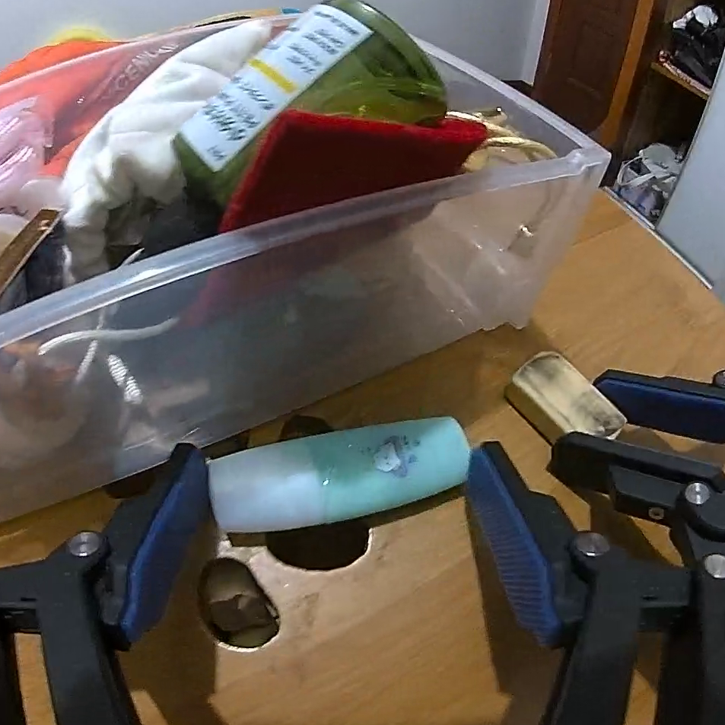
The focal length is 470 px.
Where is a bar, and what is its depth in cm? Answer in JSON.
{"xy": [561, 399], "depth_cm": 13.7}
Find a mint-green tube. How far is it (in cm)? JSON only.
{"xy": [341, 475], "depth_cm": 11.1}
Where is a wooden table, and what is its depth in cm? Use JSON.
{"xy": [341, 691], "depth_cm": 9.2}
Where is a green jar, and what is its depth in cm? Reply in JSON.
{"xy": [310, 75], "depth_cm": 8.1}
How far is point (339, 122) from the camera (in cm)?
6.9
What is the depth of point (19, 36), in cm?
105.7
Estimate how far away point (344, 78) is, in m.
0.081
